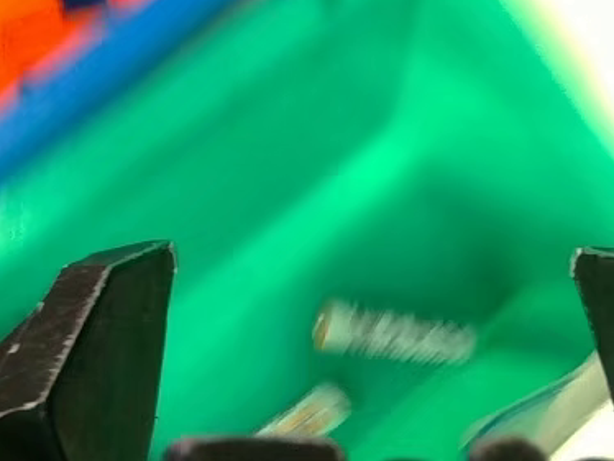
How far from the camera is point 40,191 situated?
0.12m

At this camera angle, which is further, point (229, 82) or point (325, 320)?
point (325, 320)

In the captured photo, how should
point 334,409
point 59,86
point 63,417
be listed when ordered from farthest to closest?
point 334,409, point 59,86, point 63,417

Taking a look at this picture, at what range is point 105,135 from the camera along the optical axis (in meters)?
0.13

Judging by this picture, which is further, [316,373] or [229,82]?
[316,373]

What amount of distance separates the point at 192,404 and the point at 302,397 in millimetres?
32

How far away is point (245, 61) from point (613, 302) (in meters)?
0.09

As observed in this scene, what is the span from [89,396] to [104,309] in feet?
0.03

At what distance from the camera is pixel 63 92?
129 mm

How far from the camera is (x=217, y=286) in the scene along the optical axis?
0.19 metres

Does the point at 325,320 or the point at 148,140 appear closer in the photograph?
the point at 148,140

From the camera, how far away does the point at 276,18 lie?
0.464 feet

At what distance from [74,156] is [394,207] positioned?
0.11m

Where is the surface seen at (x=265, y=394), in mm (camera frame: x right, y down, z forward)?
(-12, 49, 191)

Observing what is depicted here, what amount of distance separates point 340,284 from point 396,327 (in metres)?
0.02

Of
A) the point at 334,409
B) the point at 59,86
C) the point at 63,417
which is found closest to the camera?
the point at 63,417

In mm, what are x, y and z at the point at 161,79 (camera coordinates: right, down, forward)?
(-29, -31, 134)

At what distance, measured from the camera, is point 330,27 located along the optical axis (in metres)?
0.15

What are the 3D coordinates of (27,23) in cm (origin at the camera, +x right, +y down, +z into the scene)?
(-7.3, -5.4, 17.3)

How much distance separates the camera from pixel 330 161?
7.82 inches

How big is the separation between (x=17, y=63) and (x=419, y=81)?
0.11m

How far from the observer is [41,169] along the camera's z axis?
0.13 m

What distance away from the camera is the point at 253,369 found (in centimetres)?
19.2
